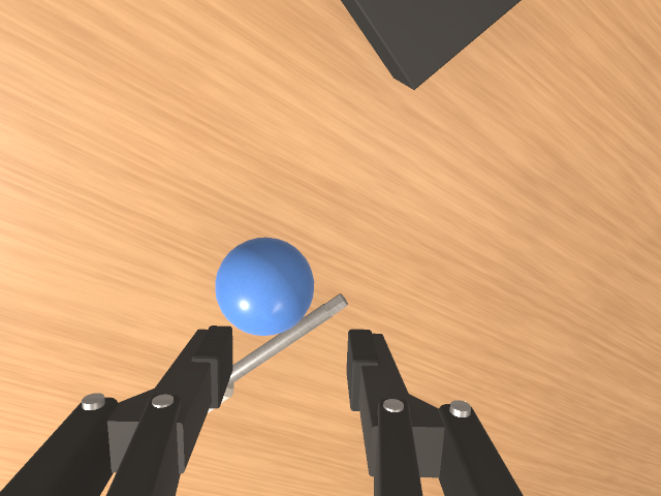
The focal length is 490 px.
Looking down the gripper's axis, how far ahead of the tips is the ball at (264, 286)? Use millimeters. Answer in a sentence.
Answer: Depth-wise, along the approach, the ball at (264, 286) lies in front of the fingers by 41 mm.
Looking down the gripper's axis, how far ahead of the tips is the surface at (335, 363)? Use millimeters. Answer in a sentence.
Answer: Depth-wise, along the approach, the surface at (335, 363) lies in front of the fingers by 106 mm.
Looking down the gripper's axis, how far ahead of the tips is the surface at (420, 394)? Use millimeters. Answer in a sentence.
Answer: Depth-wise, along the approach, the surface at (420, 394) lies in front of the fingers by 125 mm.
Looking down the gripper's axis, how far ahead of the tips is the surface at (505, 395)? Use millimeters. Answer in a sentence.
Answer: Depth-wise, along the approach, the surface at (505, 395) lies in front of the fingers by 139 mm.
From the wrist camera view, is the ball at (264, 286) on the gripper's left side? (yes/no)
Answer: Yes
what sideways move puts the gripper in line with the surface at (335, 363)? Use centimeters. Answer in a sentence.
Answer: The left/right gap between the gripper fingers and the surface at (335, 363) measures 1.8 cm to the right.
